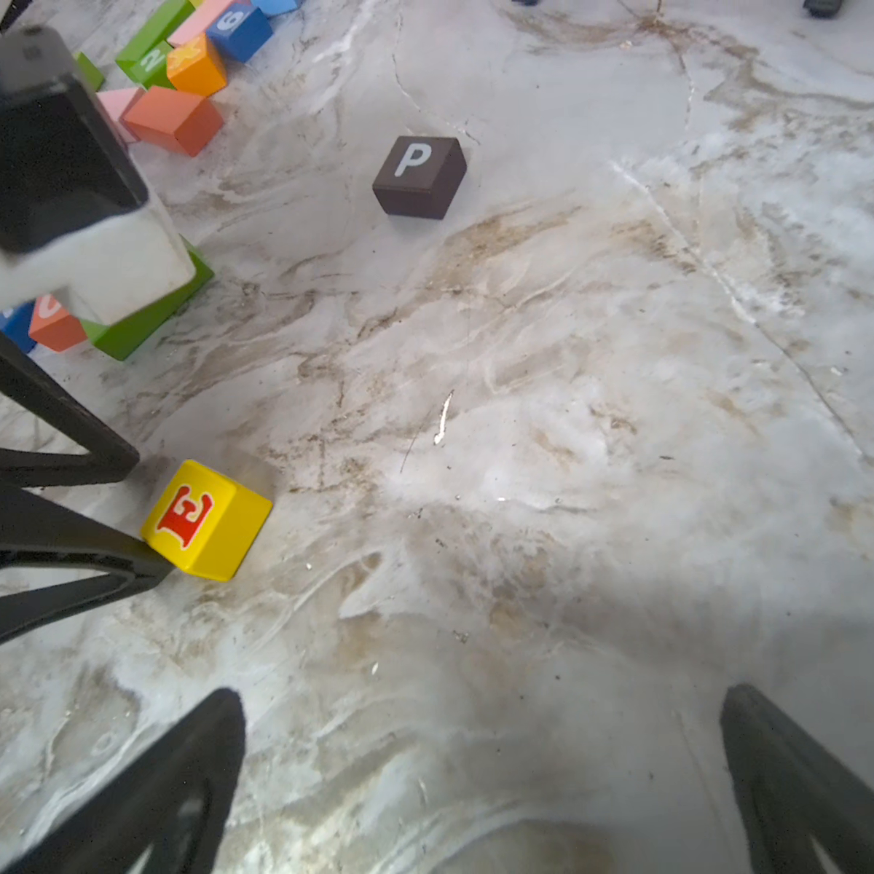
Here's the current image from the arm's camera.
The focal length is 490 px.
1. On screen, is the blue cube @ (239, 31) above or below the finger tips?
Above.
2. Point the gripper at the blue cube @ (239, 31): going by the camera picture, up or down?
Up.
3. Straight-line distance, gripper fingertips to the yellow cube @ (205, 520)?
11.5 cm.
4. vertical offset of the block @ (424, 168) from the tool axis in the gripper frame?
Up by 8.9 cm.
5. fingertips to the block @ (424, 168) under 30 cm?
Yes.
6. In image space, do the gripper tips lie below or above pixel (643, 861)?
Above.
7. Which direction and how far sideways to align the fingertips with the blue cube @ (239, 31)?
Left by 15.7 cm.
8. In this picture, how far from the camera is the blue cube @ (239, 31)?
30.8 cm.
